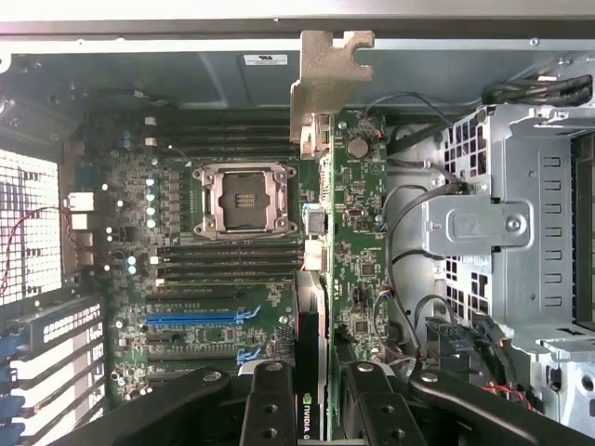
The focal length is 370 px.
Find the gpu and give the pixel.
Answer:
[330,84]

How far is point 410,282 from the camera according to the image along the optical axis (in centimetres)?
38.5

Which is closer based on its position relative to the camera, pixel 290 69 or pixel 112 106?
pixel 290 69

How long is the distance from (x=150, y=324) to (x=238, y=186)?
0.165 metres

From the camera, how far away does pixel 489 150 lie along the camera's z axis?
29.5 centimetres

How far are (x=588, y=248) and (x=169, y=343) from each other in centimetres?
38.6

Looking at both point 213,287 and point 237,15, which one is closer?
point 237,15

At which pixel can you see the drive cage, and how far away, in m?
[520,215], 0.294 m

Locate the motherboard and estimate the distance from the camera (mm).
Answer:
(232,279), 364 mm

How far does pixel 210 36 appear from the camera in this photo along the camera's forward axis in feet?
0.716

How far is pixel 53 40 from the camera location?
0.706 ft

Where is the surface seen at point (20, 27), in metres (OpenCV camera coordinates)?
(-0.162, -0.118, 0.213)

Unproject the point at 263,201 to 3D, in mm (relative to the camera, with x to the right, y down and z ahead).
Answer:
(-33, -26, 365)

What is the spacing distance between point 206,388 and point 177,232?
0.956 ft

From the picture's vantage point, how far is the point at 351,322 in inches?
14.67

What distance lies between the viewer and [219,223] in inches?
14.19

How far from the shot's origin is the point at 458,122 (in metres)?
0.347

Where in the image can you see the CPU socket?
(244,200)

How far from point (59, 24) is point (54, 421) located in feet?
0.936

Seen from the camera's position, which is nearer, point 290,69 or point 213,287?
point 290,69

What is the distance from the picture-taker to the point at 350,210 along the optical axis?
359 millimetres
